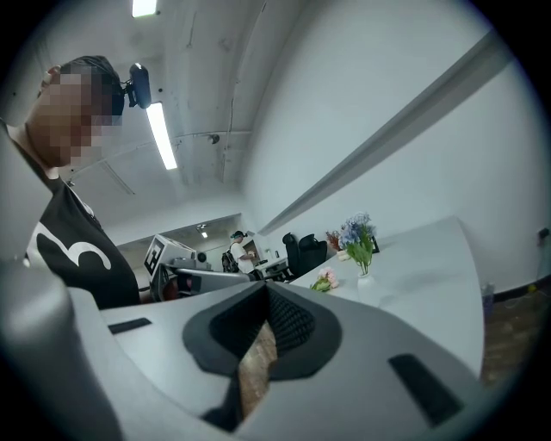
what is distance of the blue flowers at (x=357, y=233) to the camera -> 34.3 centimeters
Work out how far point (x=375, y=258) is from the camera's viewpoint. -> 64.2 centimeters
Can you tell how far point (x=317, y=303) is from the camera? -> 6.9 centimeters
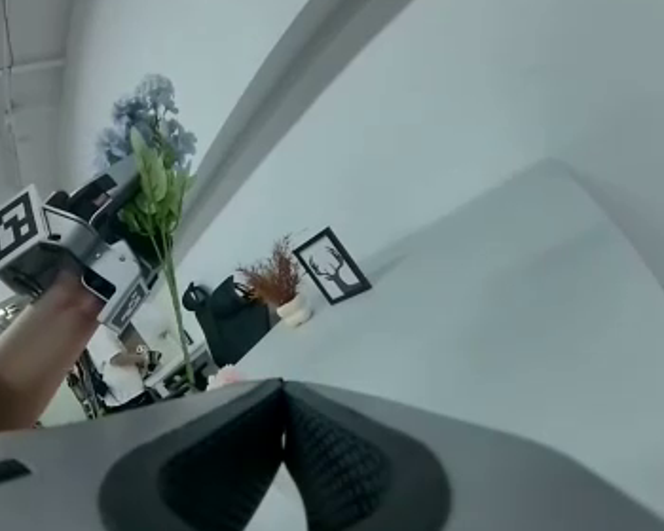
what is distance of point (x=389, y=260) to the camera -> 87.0 centimeters
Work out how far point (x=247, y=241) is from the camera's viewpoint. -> 137.1 centimeters
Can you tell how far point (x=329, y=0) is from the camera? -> 62.5 centimeters
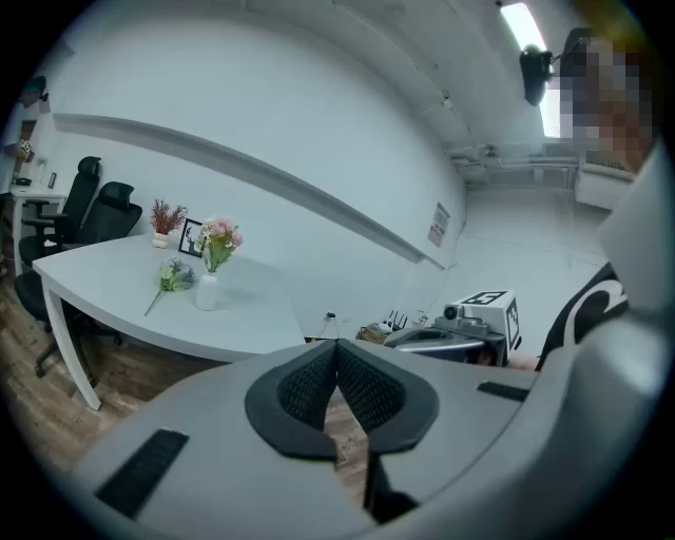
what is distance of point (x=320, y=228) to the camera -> 136.7 centimeters
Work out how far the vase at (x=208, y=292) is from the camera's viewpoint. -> 40.1 centimeters
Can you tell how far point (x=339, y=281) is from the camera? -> 157.8 centimeters
